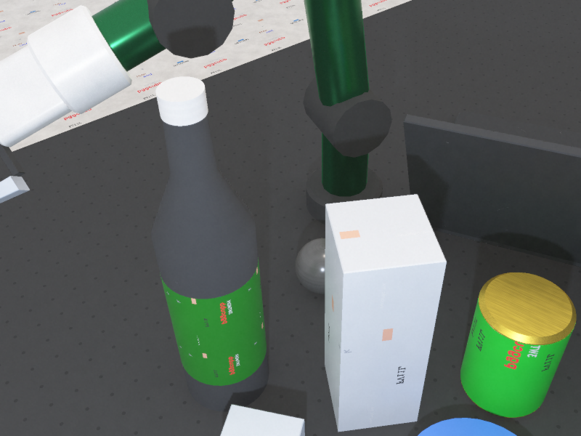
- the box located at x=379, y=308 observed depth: 17 in
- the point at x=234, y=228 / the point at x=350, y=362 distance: 5 in
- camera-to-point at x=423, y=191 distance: 25 in
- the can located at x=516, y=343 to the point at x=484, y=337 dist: 1 in
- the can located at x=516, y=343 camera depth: 19 in
